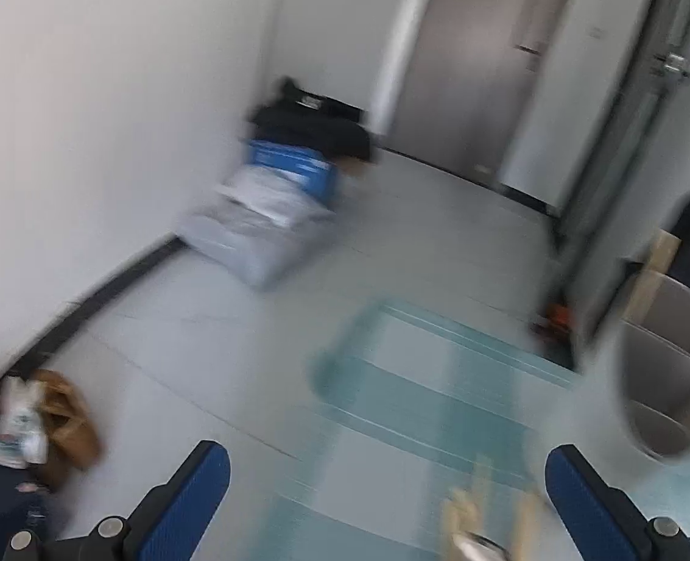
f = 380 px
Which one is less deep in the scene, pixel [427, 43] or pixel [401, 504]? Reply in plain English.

In this photo, of pixel [427, 43] and pixel [401, 504], the one closer to the camera is pixel [401, 504].

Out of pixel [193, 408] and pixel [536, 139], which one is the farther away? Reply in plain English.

Seen from the camera, of pixel [193, 408] and pixel [536, 139] the further one is pixel [536, 139].

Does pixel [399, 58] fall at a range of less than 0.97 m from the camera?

no

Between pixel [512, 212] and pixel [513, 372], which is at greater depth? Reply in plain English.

Of pixel [512, 212] and pixel [513, 372], the one sitting further away is pixel [512, 212].

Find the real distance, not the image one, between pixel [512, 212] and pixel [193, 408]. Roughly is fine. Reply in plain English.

In the real scene, pixel [512, 212] and pixel [193, 408] are separated by 2.0 m, point to point.

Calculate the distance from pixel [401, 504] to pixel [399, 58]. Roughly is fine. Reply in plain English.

Measured in 3D, the distance from pixel [401, 504] to pixel [399, 58] is 2.5 m.

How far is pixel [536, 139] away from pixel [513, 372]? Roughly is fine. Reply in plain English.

The real-world distance between pixel [536, 139] and pixel [513, 372] is approximately 2.3 m.

